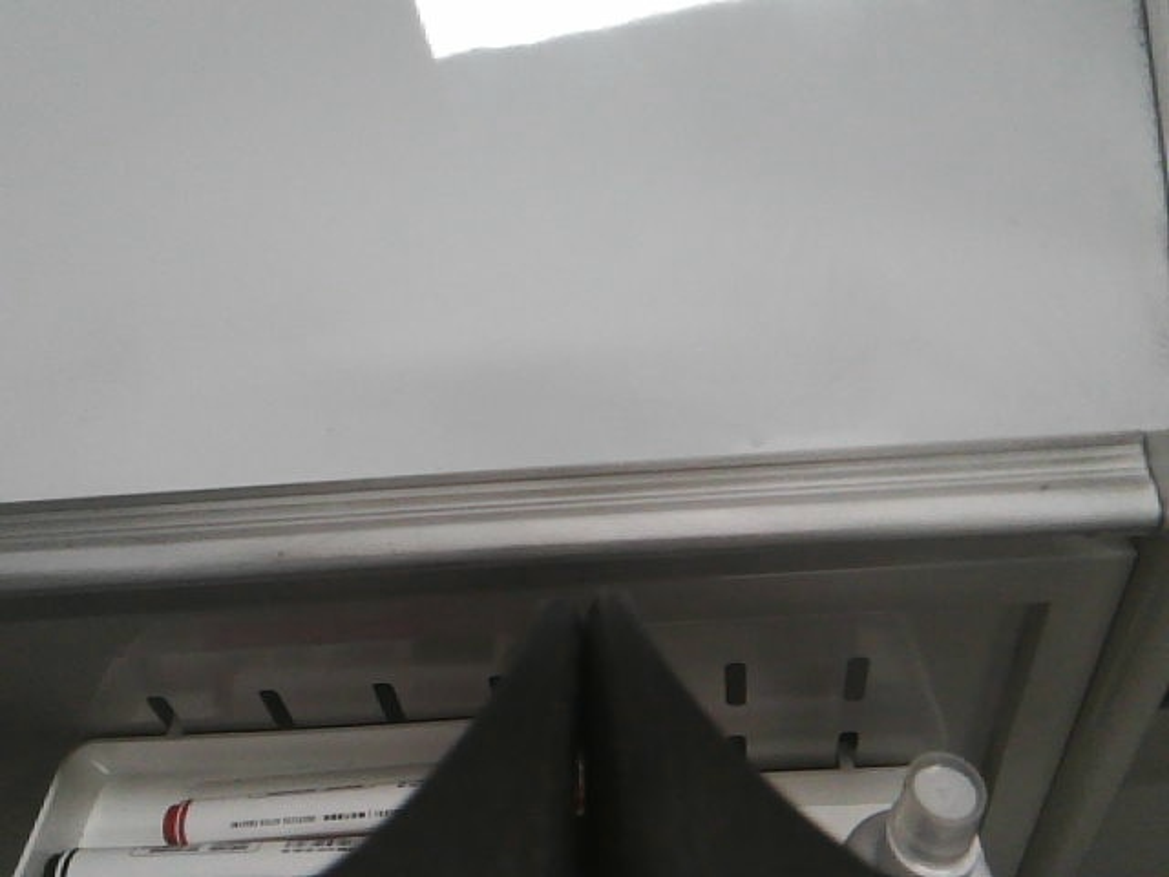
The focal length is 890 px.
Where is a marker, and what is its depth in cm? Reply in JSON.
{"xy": [355, 808], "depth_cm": 30.8}
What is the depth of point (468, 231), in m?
0.198
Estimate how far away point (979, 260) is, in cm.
18.9
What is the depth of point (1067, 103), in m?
0.190
